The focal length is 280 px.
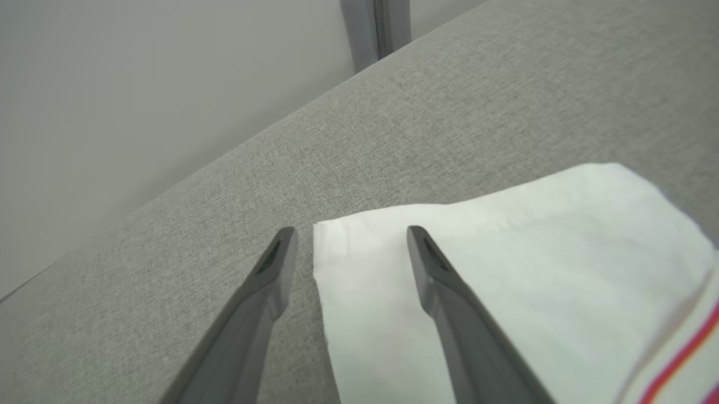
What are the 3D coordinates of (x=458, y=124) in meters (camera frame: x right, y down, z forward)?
(0.051, -0.048, 0.145)

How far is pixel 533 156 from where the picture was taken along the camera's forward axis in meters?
0.130

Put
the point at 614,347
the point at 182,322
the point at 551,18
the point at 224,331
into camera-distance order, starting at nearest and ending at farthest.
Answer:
the point at 224,331 < the point at 614,347 < the point at 182,322 < the point at 551,18

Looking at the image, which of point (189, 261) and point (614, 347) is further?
point (189, 261)

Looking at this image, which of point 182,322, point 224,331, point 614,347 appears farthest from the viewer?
point 182,322

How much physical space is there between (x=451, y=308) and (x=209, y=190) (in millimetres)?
154

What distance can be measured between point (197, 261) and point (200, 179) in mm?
55

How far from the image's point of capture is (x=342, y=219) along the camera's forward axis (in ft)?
0.448

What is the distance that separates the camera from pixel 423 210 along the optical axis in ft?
0.429

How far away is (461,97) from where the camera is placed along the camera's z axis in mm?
152

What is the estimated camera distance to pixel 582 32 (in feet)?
0.509

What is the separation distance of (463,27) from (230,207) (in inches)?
7.39

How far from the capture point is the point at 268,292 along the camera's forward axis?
0.077m

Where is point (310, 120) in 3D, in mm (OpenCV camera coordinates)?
(-31, -59, 171)

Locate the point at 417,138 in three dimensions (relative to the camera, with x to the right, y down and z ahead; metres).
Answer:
(0.030, -0.041, 0.147)

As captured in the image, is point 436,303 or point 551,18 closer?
point 436,303

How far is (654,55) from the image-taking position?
0.139 meters

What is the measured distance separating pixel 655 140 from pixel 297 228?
0.572ft

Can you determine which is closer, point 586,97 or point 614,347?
point 614,347

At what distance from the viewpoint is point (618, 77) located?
0.453 feet

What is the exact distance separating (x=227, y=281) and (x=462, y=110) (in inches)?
5.95

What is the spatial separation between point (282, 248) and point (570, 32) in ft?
0.666

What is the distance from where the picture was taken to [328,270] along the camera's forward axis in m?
0.129
